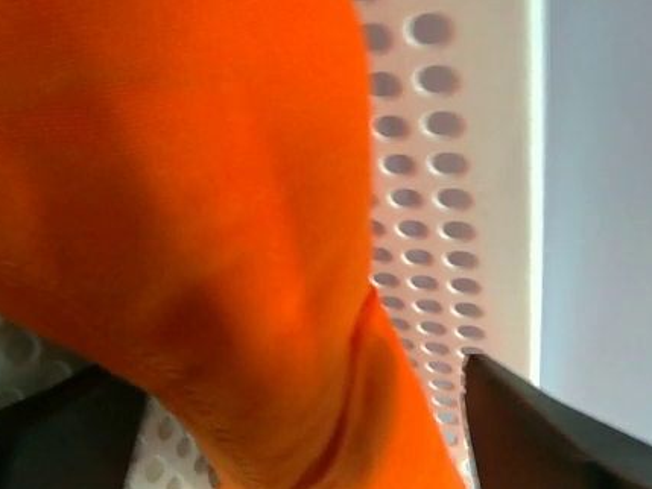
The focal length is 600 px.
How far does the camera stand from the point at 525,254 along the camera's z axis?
169 millimetres

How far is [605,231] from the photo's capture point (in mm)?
181

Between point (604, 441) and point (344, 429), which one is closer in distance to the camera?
point (604, 441)

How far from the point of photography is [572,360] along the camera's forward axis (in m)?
0.22

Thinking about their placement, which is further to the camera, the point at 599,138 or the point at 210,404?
the point at 599,138

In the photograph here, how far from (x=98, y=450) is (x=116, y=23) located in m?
0.08

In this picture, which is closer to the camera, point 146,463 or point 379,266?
point 146,463

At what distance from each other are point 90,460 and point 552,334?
168 millimetres

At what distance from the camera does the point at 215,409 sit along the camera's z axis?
117 millimetres

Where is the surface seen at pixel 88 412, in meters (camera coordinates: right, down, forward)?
(-0.046, 0.032, 0.112)

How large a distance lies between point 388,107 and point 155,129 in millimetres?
73

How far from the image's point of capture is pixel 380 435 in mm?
153

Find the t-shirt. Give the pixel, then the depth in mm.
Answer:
[148, 151], 88 mm

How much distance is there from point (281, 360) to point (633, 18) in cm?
11.4

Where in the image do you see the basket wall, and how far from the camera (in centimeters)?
(436, 151), 15.3 centimeters

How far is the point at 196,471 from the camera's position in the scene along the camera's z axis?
0.556 ft

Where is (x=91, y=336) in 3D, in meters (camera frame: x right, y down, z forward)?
(-0.041, 0.016, 0.102)

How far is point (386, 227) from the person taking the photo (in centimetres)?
17.5

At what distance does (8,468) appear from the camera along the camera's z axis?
8.4 centimetres
